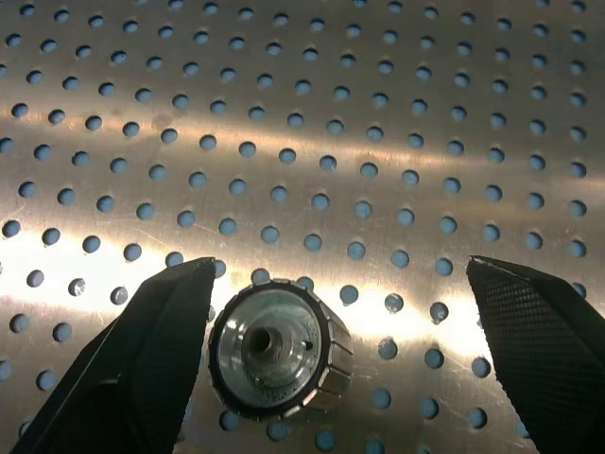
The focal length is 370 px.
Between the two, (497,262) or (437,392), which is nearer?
(497,262)

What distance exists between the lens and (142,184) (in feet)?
0.572

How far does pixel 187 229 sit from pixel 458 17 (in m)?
0.182

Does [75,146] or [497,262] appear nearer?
[497,262]

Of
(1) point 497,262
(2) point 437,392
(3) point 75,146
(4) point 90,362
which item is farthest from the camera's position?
(3) point 75,146

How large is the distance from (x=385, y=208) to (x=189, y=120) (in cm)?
10.4

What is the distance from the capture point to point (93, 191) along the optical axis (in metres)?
0.173

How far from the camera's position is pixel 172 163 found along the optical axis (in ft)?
0.582

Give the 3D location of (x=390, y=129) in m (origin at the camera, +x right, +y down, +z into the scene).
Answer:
(0.045, -0.047, 0.182)

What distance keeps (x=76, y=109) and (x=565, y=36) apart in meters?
0.260

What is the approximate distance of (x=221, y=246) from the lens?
16.6 cm

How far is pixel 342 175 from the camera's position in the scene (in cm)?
17.4

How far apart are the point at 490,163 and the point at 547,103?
4.8cm

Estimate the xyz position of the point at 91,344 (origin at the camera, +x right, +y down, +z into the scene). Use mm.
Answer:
(-36, 21, 65)

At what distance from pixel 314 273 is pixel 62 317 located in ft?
0.353

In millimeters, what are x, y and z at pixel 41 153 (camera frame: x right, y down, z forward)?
(-125, -35, 180)

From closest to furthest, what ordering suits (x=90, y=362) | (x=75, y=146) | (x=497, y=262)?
1. (x=90, y=362)
2. (x=497, y=262)
3. (x=75, y=146)

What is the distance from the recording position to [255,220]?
6.65 inches

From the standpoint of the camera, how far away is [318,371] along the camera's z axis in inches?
4.47

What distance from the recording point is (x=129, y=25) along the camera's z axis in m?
0.201

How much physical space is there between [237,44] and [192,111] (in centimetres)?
4.5

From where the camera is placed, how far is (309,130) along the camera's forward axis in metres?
0.182

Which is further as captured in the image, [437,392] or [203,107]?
[203,107]
